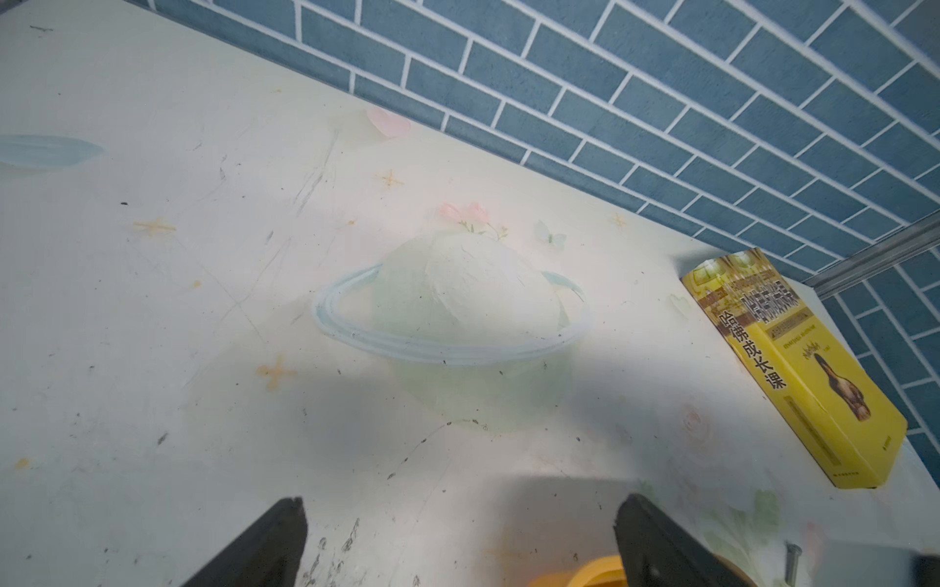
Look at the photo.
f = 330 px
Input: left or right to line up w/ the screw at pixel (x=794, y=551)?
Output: right
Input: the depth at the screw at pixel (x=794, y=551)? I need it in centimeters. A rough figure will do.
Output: around 31 cm
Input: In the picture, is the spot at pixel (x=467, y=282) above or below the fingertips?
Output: above
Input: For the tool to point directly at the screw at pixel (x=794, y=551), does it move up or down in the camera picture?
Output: down
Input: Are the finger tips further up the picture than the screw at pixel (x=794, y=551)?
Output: yes
